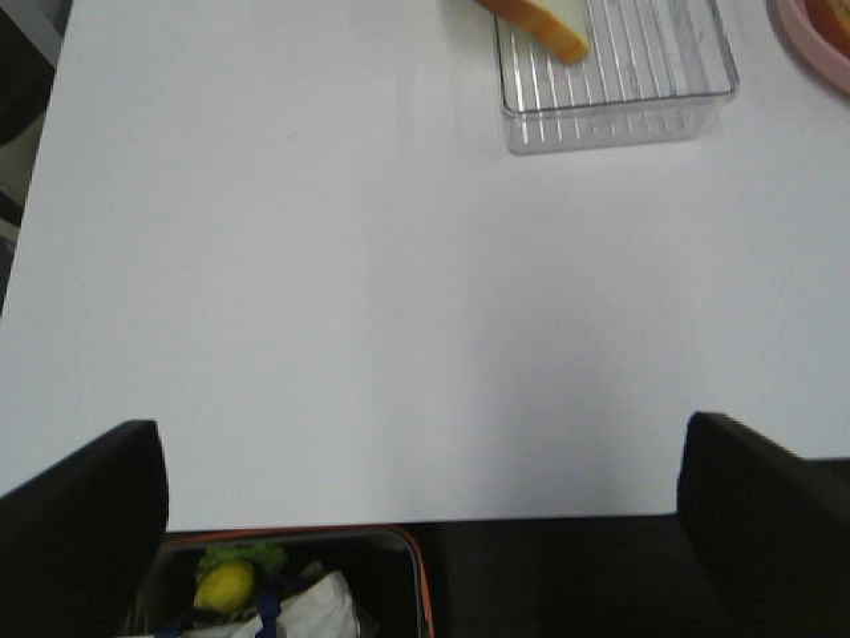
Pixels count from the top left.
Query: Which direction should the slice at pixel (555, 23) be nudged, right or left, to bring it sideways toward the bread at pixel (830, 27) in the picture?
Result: right
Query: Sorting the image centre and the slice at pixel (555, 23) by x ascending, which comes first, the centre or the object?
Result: the centre
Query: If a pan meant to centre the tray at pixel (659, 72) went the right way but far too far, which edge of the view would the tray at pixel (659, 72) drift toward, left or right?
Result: left
